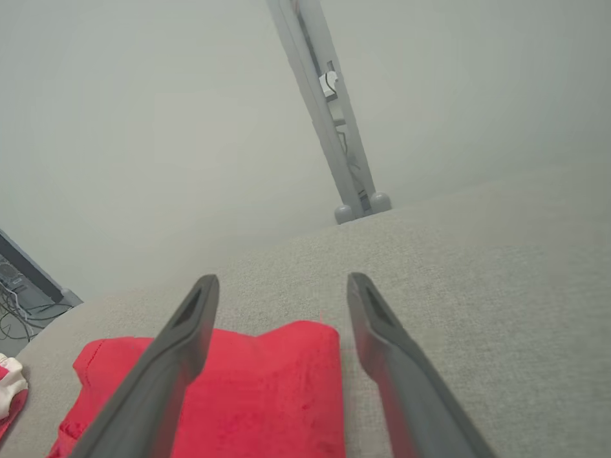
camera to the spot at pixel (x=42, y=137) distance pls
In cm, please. 69.0 cm
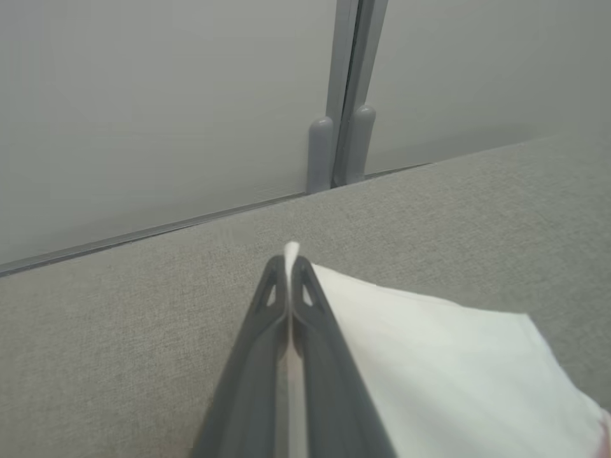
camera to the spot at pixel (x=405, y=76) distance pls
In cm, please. 49.1 cm
